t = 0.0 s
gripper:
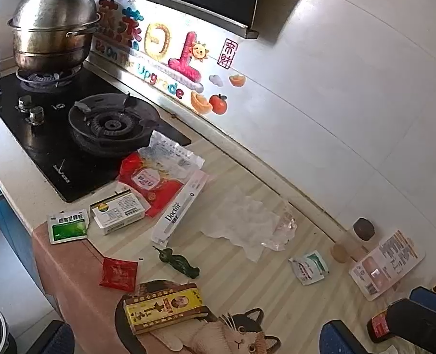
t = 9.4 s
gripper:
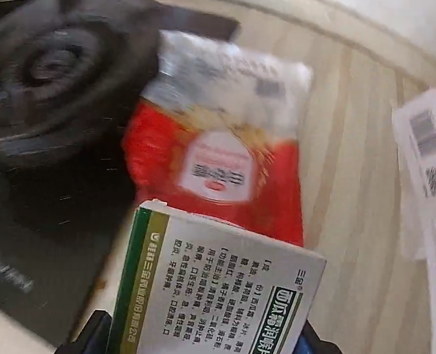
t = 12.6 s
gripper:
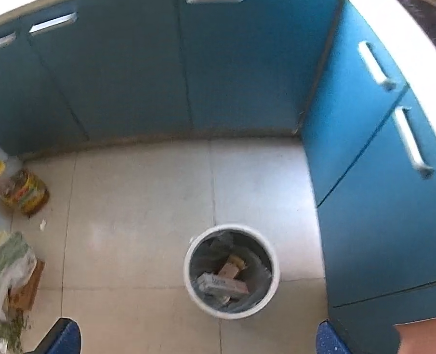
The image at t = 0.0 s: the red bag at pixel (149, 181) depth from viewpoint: 0.652 m
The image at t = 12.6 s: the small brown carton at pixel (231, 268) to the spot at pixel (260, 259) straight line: 0.140 m
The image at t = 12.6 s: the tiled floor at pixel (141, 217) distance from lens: 1.042 m
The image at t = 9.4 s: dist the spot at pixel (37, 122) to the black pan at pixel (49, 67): 0.074 m
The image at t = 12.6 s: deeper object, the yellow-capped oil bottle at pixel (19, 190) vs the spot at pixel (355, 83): The yellow-capped oil bottle at pixel (19, 190)
